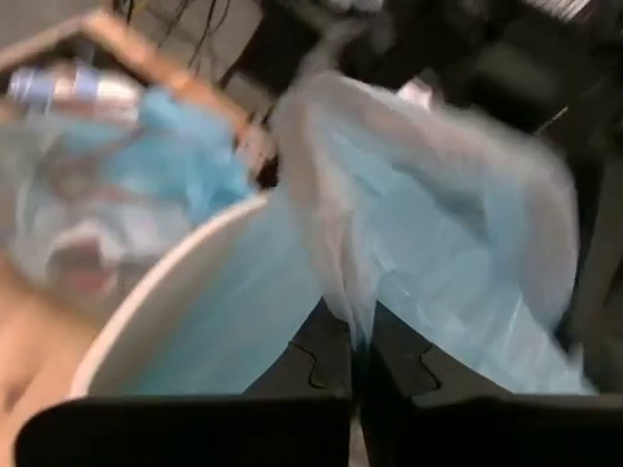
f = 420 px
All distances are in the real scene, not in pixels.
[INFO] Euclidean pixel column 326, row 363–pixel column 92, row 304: 41 centimeters
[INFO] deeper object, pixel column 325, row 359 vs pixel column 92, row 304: Pixel column 92, row 304
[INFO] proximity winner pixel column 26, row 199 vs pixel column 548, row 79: Pixel column 548, row 79
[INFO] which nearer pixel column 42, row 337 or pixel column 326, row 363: Pixel column 326, row 363
